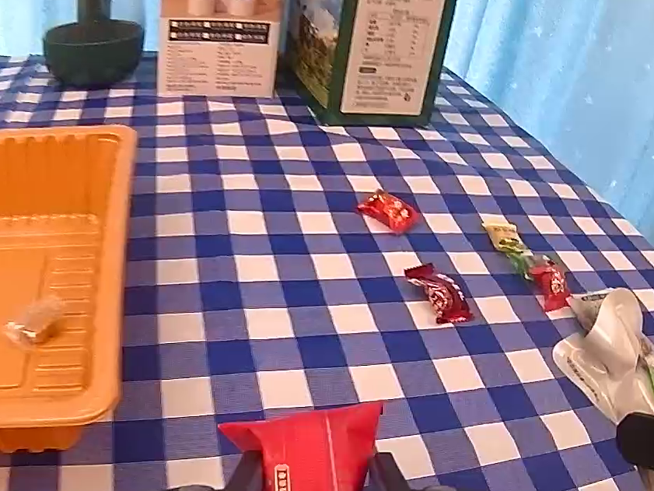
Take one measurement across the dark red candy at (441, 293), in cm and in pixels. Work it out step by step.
Actual span ≈ 5.2 cm
Opposite edges: (421, 264), (461, 322)
Span in the image = √((461 - 421)² + (322 - 264)²) = 70 px
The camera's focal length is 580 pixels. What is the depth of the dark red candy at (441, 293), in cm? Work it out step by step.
Depth = focal length × actual span / span in the image = 580 × 5.2 / 70 = 43.1 cm
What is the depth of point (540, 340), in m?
0.40
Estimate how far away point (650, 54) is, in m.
0.80
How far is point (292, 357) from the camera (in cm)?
35.3
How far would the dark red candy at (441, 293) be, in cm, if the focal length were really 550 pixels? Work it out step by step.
Depth = focal length × actual span / span in the image = 550 × 5.2 / 70 = 40.9 cm
